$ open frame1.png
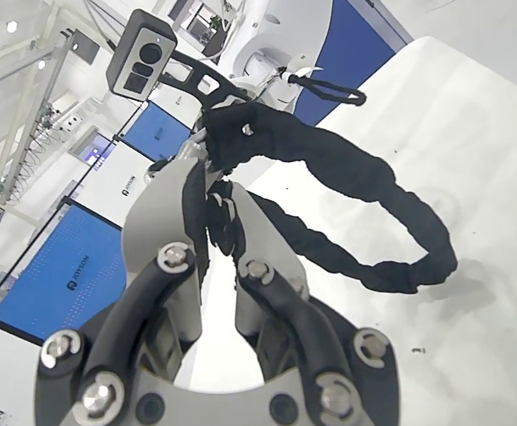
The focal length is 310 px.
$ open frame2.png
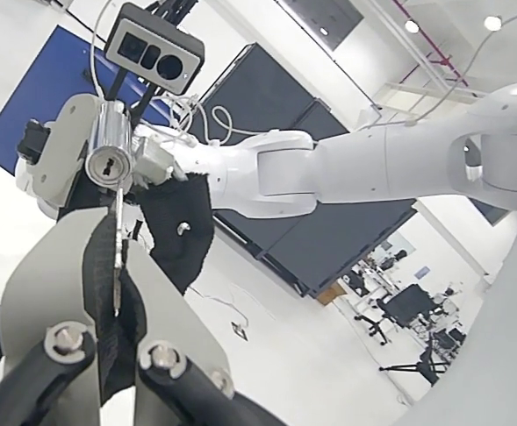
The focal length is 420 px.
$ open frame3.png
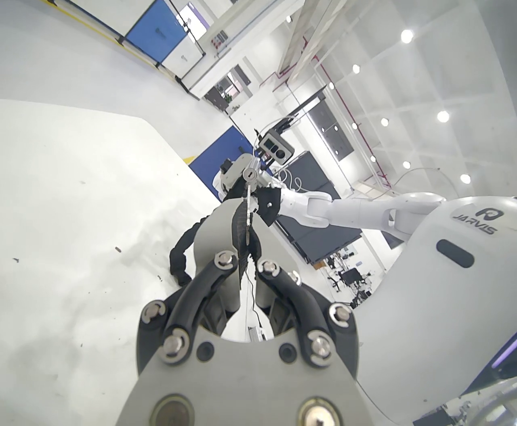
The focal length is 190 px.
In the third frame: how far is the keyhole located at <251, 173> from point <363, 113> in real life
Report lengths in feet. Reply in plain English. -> Taking depth into account, point <363, 113> and the keyhole located at <251, 173> are 22.3ft apart.
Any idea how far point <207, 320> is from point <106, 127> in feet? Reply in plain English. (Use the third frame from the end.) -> The distance of point <207, 320> from point <106, 127> is about 21.3ft.
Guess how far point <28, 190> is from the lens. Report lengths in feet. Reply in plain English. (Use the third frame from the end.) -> The estimated depth of point <28, 190> from the camera is 18.0ft.
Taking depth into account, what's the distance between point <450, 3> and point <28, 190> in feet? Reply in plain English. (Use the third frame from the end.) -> The Euclidean distance from point <450, 3> to point <28, 190> measures 22.0ft.
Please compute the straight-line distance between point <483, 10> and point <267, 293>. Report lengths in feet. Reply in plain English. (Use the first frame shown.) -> From point <483, 10> to point <267, 293> it is 6.5ft.
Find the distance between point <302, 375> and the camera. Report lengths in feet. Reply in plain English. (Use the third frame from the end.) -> From the lens, point <302, 375> is about 0.2ft away.
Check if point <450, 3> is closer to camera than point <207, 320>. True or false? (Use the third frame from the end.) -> False
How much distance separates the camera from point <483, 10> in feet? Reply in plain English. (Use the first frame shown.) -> The z-distance from the camera to point <483, 10> is 4.8ft.
